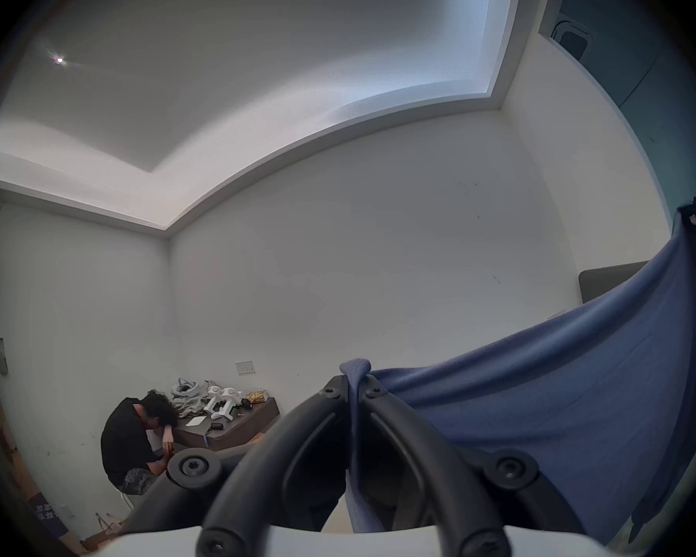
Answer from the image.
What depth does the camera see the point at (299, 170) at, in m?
Somewhere near 1.46 m.
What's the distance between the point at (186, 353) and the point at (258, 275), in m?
roughly 1.17 m
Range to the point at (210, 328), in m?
It's about 1.57 m away.
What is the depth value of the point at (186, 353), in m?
Around 1.65 m.
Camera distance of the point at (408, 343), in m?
1.21 m, roughly.
